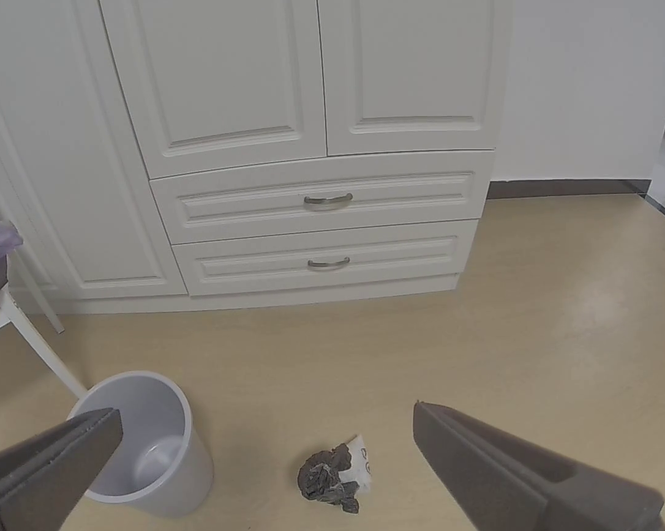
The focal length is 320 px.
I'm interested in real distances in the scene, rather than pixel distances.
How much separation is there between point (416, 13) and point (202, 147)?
495 millimetres

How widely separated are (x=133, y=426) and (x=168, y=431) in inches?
3.07

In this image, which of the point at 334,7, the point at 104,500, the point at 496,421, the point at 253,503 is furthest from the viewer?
the point at 496,421

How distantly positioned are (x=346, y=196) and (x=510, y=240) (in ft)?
2.724

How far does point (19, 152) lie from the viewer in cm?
48.7

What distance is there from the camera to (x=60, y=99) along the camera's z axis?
0.451 metres

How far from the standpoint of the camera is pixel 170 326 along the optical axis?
850 mm

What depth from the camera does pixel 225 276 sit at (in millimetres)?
818

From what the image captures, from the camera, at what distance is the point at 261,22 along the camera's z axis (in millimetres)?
466

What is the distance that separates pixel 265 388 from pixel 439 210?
600mm

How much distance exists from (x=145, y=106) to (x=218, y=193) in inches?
9.60

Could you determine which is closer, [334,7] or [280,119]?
[334,7]

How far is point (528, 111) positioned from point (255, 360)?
56.64 inches

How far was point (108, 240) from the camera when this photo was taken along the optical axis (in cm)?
68.8

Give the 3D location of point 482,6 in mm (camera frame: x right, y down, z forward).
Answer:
(319, -488, 496)

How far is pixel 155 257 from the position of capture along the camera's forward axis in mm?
745

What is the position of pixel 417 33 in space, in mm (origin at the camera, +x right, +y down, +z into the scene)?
(180, -429, 521)

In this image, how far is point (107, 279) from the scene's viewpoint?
0.769 metres

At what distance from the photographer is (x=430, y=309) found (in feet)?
3.042

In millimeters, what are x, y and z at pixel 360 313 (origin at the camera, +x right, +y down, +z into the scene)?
(82, 136, 914)

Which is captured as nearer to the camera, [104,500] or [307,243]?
[104,500]

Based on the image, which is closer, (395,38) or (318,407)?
(395,38)

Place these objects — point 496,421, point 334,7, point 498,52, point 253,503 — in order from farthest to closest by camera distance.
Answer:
1. point 496,421
2. point 498,52
3. point 253,503
4. point 334,7
